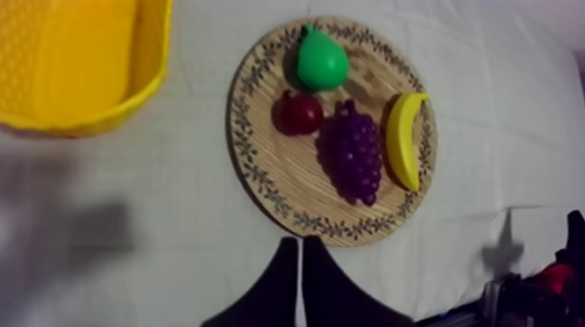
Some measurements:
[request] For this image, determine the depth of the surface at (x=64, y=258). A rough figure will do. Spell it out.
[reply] three hundred ten millimetres
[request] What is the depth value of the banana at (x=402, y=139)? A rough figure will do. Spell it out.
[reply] four hundred fifty-four millimetres
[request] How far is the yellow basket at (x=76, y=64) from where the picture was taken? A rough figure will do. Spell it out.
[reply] three hundred thirty-four millimetres
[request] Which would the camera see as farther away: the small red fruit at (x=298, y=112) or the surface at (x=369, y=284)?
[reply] the surface at (x=369, y=284)
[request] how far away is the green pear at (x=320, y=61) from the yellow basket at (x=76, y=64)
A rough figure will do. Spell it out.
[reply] two hundred ninety-seven millimetres
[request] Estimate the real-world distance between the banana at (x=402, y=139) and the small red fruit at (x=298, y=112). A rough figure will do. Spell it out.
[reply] one hundred fifty-nine millimetres
